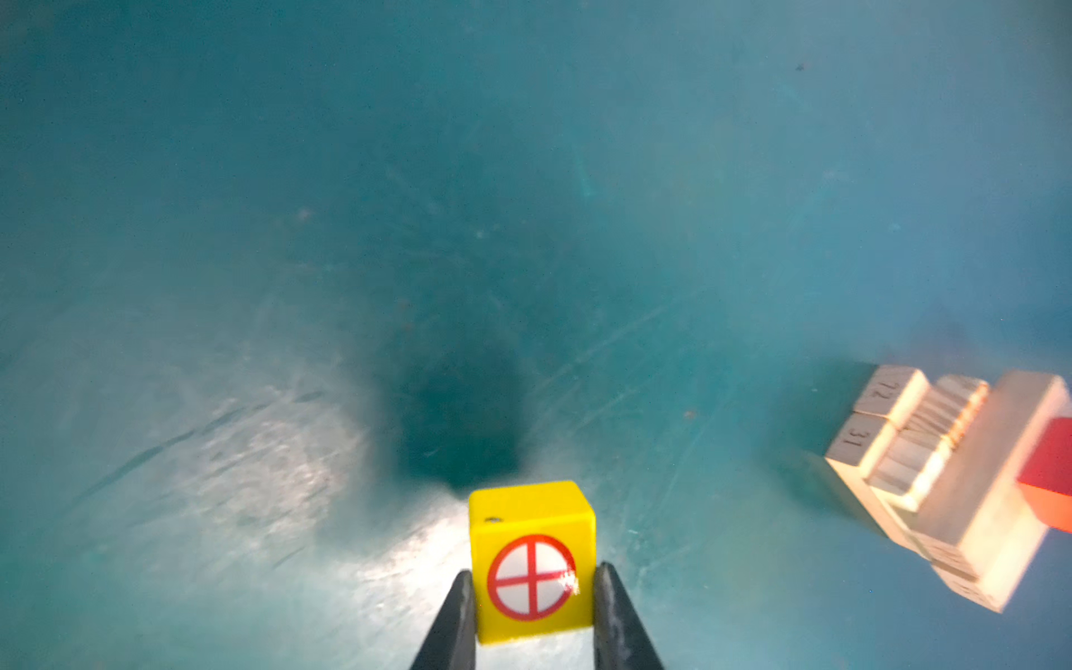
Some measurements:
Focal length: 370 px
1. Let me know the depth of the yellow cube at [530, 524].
8.2 centimetres
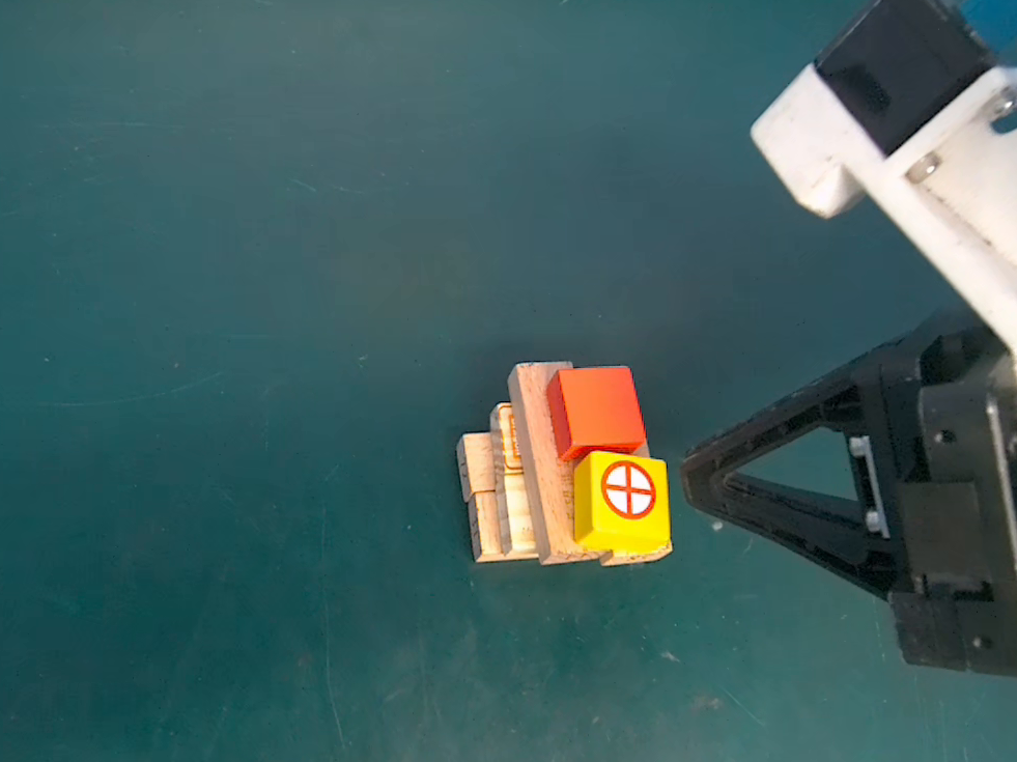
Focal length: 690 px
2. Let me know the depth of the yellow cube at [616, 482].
24.6 centimetres
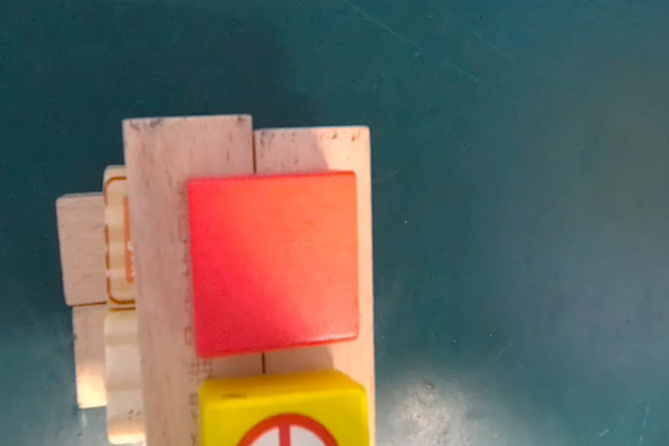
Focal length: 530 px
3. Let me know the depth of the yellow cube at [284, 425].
9.0 centimetres
